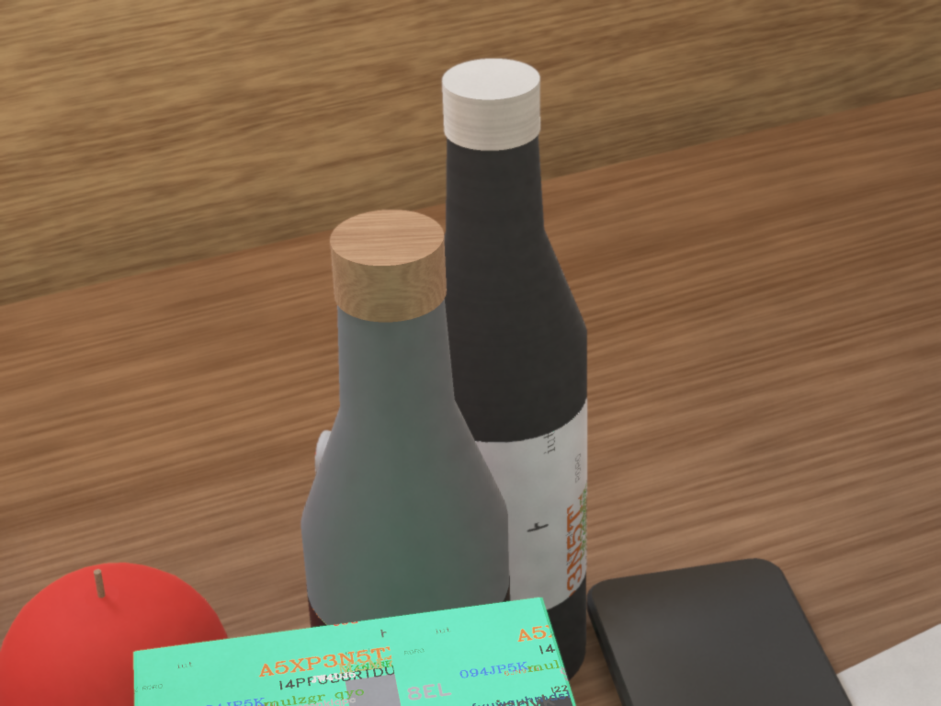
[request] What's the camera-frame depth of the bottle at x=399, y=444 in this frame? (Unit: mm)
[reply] The distance from the camera to the bottle at x=399, y=444 is 509 millimeters.
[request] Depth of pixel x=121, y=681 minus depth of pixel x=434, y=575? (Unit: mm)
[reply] Along the optical axis, pixel x=121, y=681 is offset behind pixel x=434, y=575 by 83 millimeters.
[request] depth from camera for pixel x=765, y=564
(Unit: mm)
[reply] In this image, the depth of pixel x=765, y=564 is roughly 723 millimeters.
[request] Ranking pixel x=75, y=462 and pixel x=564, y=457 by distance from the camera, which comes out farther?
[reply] Between pixel x=564, y=457 and pixel x=75, y=462, the one that lies farther from the camera is pixel x=75, y=462.
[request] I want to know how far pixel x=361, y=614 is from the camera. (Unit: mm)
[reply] By my estimate, pixel x=361, y=614 is 527 millimeters from the camera.
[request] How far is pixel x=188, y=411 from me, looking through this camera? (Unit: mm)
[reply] From the lens, pixel x=188, y=411 is about 840 millimeters away.
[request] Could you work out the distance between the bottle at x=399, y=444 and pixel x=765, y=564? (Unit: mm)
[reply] The bottle at x=399, y=444 and pixel x=765, y=564 sit about 258 millimeters from each other.
